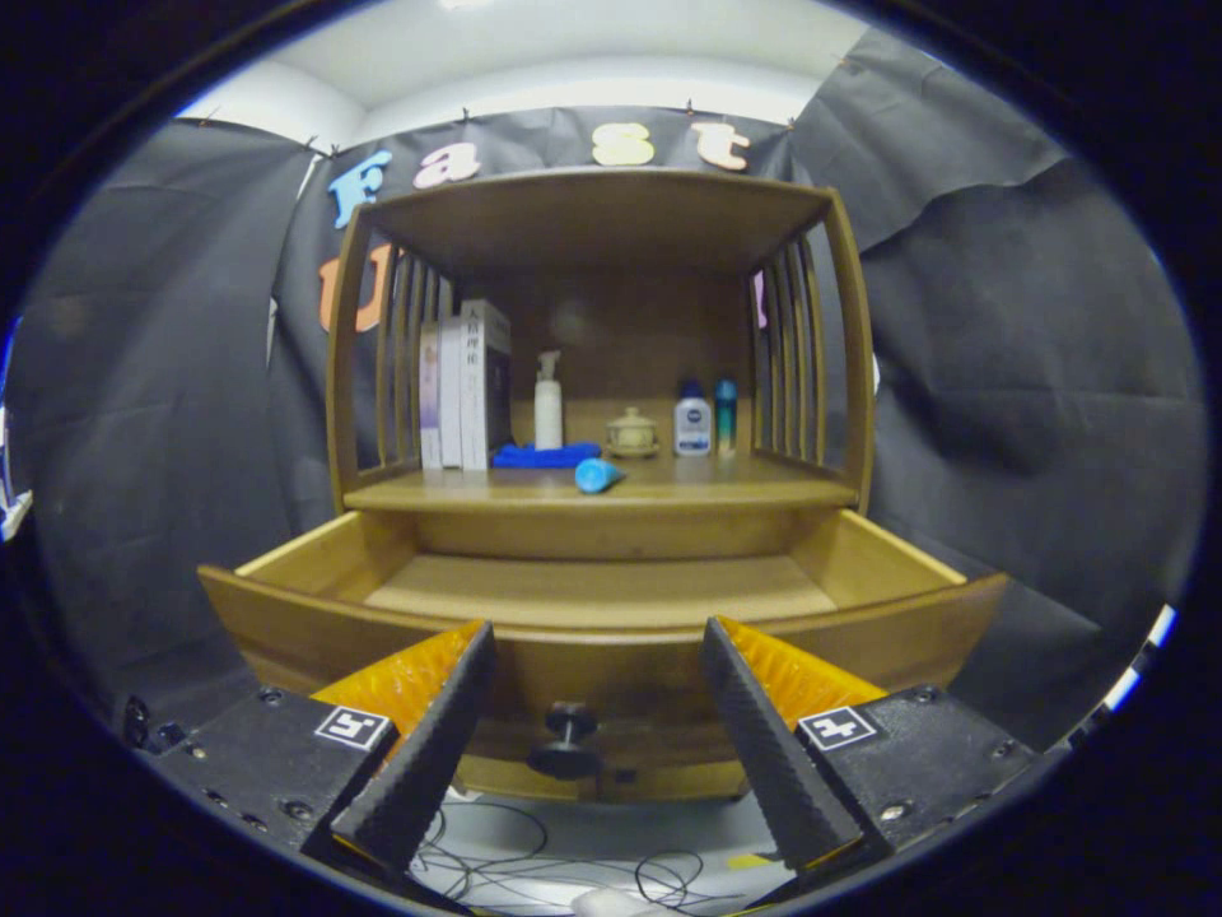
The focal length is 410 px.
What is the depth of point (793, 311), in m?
0.484
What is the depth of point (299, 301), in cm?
86.9
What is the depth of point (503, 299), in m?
0.668
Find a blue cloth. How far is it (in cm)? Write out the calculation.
Pixel: (519, 456)
Edge pixels: (494, 458), (599, 454)
Span in pixels = sqrt((599 - 494)**2 + (458 - 454)**2) = 105 px
Actual span ~ 15.0 cm
Distance from the camera = focal length * actual span / span in pixels = 410 * 15.0 / 105 = 58.6 cm
